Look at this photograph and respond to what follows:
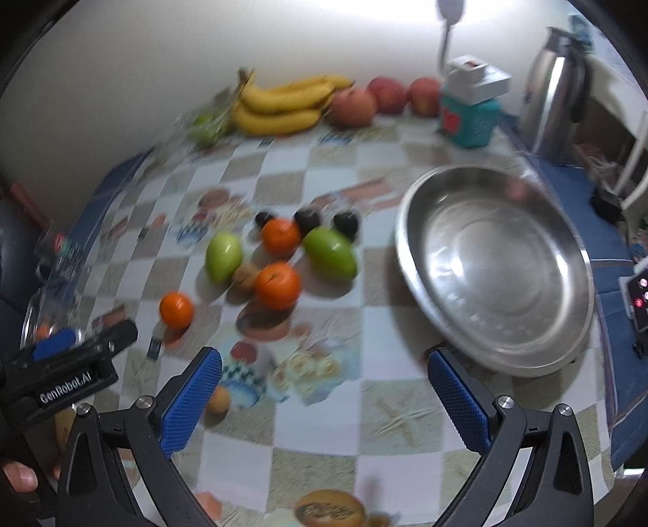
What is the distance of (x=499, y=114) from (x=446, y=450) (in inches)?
16.12

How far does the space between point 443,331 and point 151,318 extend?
28.9 cm

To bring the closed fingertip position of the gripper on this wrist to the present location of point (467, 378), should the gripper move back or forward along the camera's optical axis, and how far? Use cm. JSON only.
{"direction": "back", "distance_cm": 5.2}

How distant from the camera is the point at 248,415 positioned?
0.568 ft

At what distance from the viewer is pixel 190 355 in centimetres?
20.4

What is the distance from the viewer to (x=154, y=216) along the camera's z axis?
12.57 inches

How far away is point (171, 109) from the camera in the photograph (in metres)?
0.41

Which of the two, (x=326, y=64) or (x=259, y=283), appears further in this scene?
(x=326, y=64)

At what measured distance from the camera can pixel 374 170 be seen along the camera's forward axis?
0.916 feet

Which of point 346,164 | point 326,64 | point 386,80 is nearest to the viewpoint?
point 346,164

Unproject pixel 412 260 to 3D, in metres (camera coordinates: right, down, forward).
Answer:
(0.070, -0.014, 0.185)

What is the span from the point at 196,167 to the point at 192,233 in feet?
0.53

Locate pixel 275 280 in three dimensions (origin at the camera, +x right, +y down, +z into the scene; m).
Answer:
(-0.037, 0.001, 0.193)

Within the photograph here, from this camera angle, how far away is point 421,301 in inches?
6.55

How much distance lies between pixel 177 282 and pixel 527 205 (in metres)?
0.42

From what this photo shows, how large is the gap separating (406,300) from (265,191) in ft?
0.69

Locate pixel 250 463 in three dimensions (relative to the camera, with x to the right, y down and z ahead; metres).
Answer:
(-0.058, 0.147, 0.153)

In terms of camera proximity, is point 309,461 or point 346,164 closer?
point 309,461

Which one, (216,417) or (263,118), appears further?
(263,118)

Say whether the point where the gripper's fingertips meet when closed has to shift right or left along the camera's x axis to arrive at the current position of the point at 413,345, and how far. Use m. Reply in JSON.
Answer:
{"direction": "right", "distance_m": 0.071}

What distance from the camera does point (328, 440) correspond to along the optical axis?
15.7cm

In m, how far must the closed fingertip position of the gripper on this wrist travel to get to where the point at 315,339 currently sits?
0.07

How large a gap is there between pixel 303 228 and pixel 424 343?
0.15 m

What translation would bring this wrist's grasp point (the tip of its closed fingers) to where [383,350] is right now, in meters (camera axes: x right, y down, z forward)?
(0.047, 0.019, 0.056)

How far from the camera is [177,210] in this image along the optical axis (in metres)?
0.31

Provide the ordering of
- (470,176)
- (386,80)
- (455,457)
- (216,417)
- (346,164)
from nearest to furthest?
(455,457) → (216,417) → (470,176) → (346,164) → (386,80)

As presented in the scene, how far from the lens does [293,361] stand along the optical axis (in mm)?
190
